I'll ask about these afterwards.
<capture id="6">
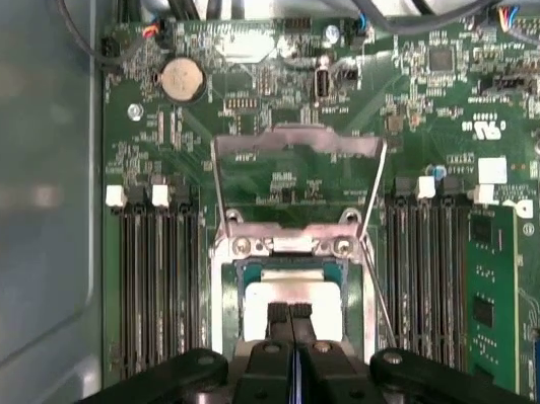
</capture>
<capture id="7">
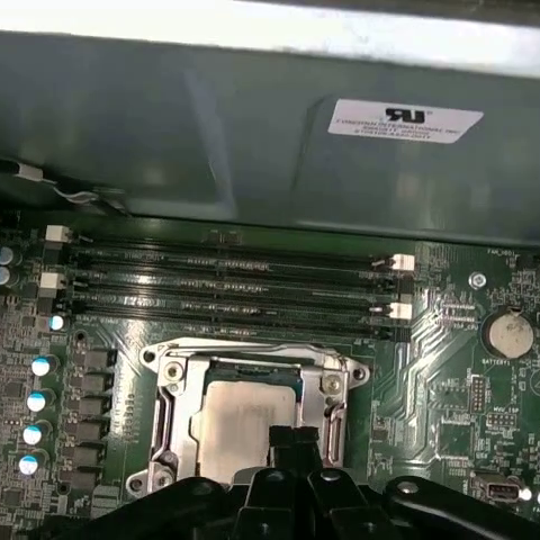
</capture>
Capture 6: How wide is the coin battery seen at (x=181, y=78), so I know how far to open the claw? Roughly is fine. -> It's about 23 millimeters across.
